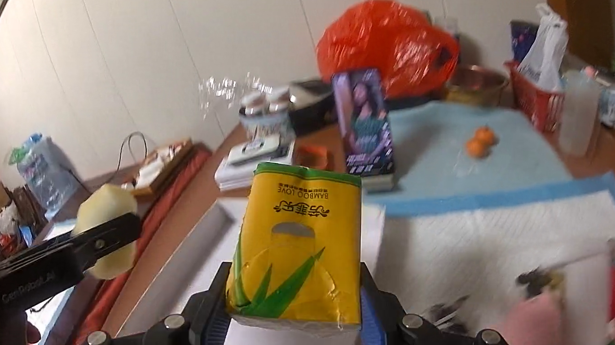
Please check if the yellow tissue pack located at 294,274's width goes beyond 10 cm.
No
